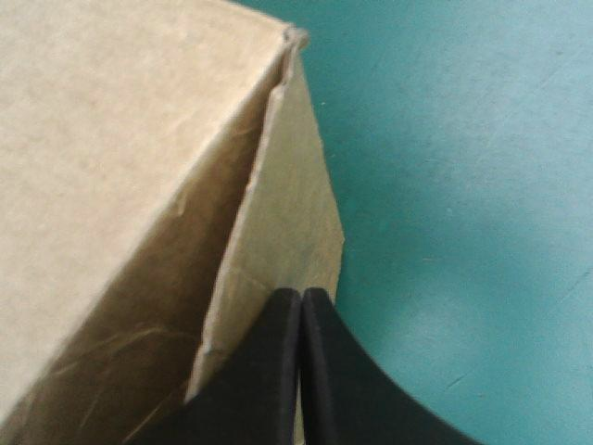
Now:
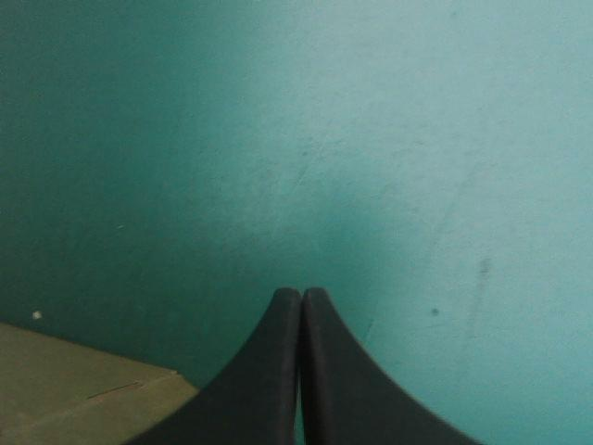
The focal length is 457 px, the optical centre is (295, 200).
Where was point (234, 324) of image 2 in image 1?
[405, 225]
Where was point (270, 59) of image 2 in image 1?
out of view
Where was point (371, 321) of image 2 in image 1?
[577, 262]
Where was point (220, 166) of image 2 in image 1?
[436, 46]
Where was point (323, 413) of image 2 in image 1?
on the gripper
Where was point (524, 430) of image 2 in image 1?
out of view
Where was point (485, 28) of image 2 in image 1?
out of view
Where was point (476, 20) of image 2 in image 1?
out of view
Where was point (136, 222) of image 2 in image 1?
[328, 94]
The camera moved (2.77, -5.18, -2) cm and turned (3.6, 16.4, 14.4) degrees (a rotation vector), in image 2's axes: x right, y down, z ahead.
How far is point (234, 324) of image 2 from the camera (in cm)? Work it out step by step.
Same point in image 1: (405, 225)
Lens distortion: small
With the camera's turn undone = (405, 225) rotated by (-3.6, -16.4, -14.4) degrees = (280, 241)
Shift in y = 241 - 324 = -83 px
Pixels from centre = 241 - 200 = 41 px
Depth = (focal length · move down - pixels from centre · move ahead) / shift = (457 · (-5.18) - 41 · (-2)) / (-83) = (-2367.26 - (-82)) / (-83) = -2285.26 / (-83) = 27.5 cm
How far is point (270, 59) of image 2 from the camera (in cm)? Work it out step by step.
Same point in image 1: out of view, so can't triangulate
Estimated depth ≈ 27.0 cm
